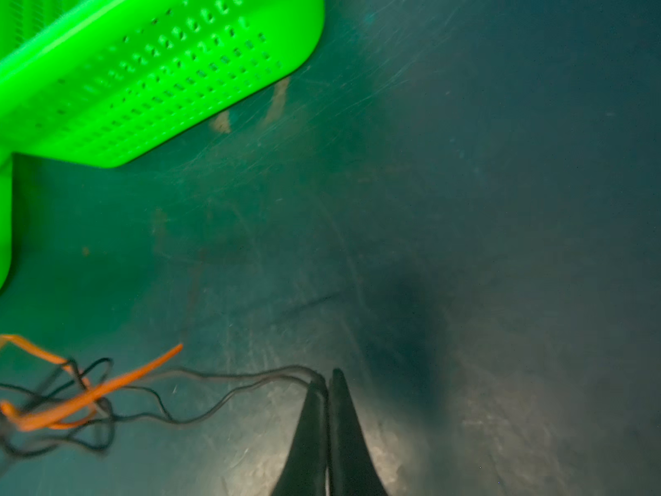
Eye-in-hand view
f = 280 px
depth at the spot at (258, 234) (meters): 0.167
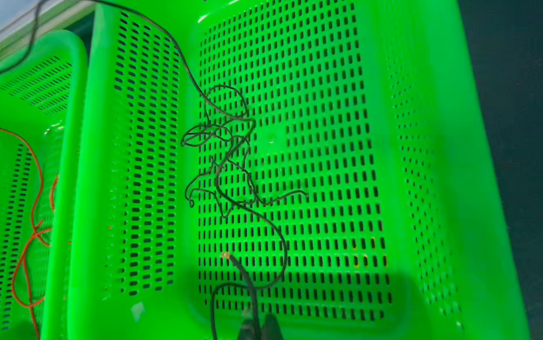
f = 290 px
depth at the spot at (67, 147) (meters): 0.245
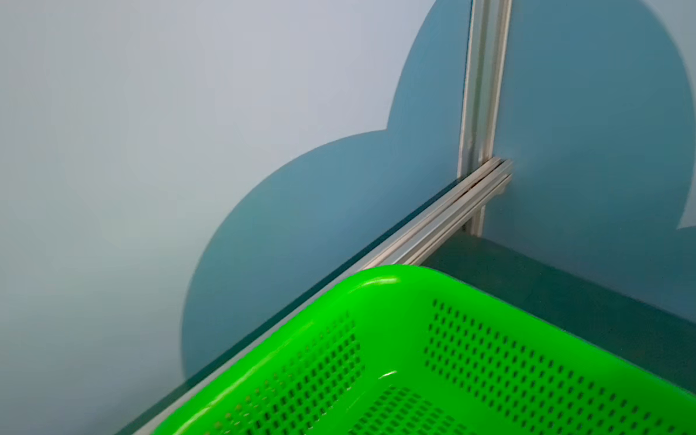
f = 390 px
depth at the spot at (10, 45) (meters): 0.191
